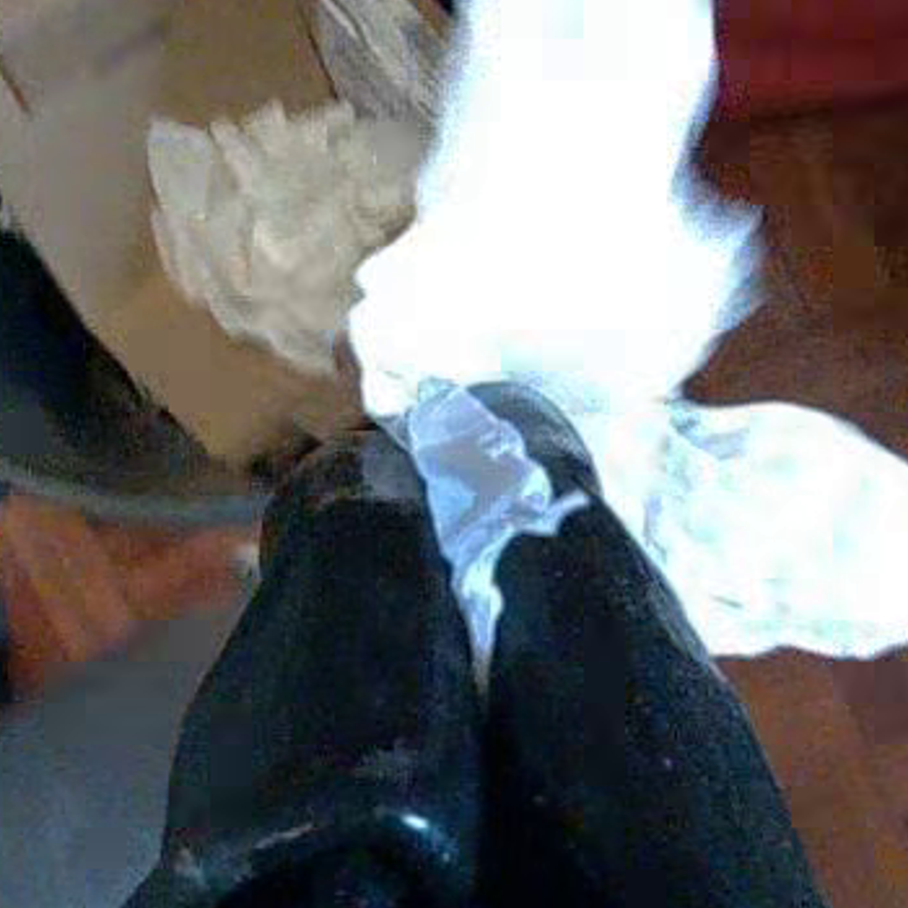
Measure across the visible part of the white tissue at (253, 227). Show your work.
Actual size ≈ 9.9 cm
Endpoints: (213, 312), (308, 113)
Apparent size = √((308 - 213)² + (312 - 113)²) = 221 px
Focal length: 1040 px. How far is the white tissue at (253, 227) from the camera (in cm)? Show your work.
Distance from the camera = focal length × actual size / apparent size = 1040 × 9.9 / 221 = 46.6 cm
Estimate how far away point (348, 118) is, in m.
0.459
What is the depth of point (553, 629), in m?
0.062
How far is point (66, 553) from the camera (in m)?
0.645
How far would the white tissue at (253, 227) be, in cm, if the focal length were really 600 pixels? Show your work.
Distance from the camera = focal length × actual size / apparent size = 600 × 9.9 / 221 = 26.9 cm
